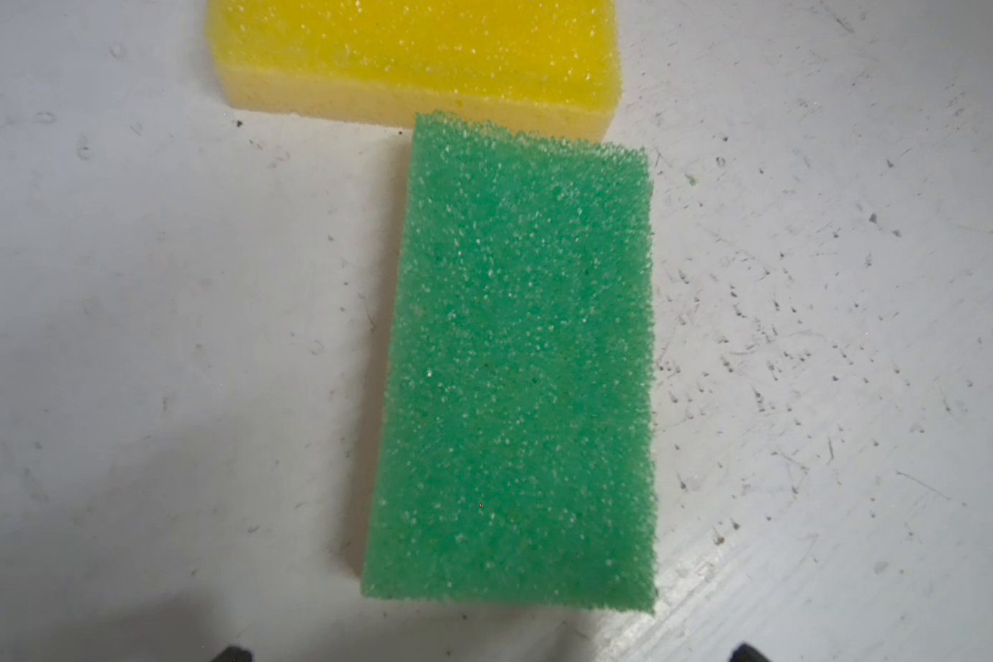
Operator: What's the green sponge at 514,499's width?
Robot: 6.6 cm.
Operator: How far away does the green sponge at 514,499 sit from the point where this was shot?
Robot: 11.3 cm.
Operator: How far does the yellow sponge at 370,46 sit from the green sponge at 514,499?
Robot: 12.0 cm.
